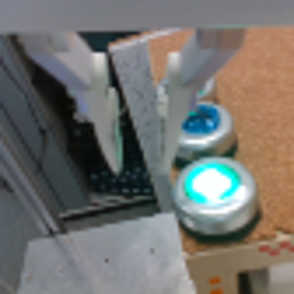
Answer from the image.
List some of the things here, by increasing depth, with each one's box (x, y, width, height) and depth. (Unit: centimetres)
round silver push light: [175, 158, 84, 76]; 28.6 cm
round silver push light: [175, 102, 63, 59]; 34.2 cm
gray metal plate: [18, 214, 174, 80]; 79.4 cm
gray metal plate: [112, 35, 60, 175]; 126.0 cm

